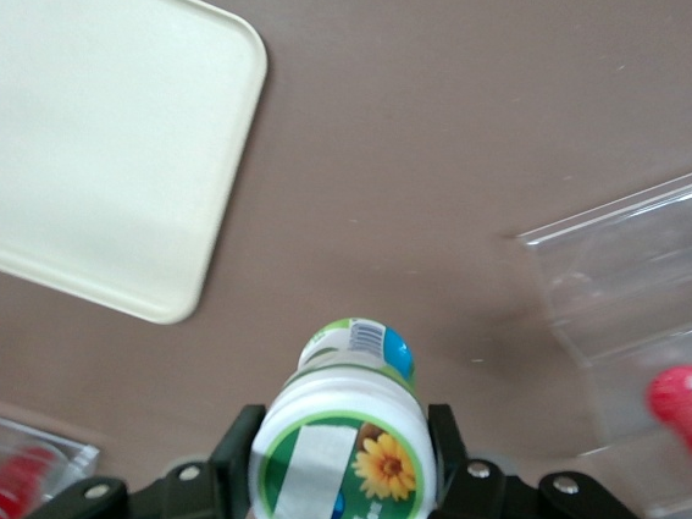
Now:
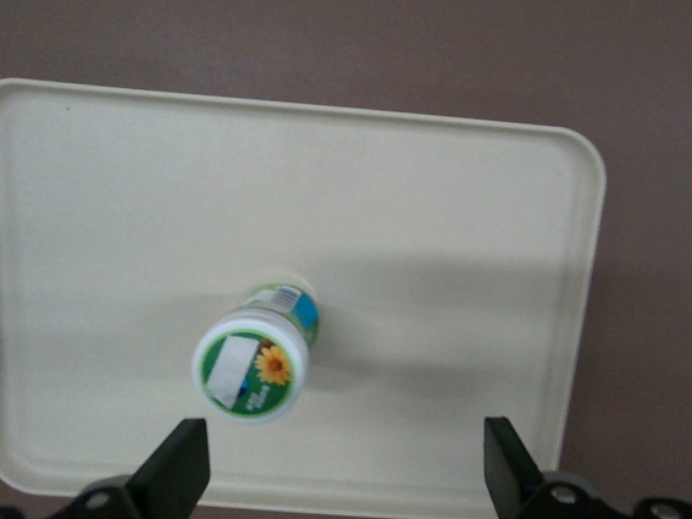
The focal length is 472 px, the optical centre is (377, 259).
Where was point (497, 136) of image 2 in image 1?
[197, 12]
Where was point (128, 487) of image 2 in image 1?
on the gripper
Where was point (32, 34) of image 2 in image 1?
out of view
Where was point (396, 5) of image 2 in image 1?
out of view
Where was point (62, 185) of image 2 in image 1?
out of view
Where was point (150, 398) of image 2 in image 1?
out of view
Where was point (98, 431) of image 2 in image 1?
out of view
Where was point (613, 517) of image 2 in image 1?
on the gripper
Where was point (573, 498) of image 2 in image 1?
on the gripper
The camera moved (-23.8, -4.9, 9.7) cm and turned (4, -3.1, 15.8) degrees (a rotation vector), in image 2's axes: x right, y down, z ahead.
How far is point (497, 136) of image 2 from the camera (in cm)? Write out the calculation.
In image 1: (197, 12)
Lens distortion: small
Corrected for the turn = (197, 12) rotated by (-4, 3.1, -15.8) degrees = (178, 108)
Parallax in x = 178 - 497 = -319 px
Pixels from centre = 178 - 377 = -199 px
Depth = (focal length × move right - pixels from centre × move ahead) / parallax = (472 × (-23.8) - (-199) × 9.7) / (-319) = (-11233.6 - (-1930.3)) / (-319) = -9303.3 / (-319) = 29.2 cm
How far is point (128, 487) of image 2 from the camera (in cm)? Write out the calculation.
In image 1: it moves with the camera, so can't triangulate
Depth ≈ 10.5 cm
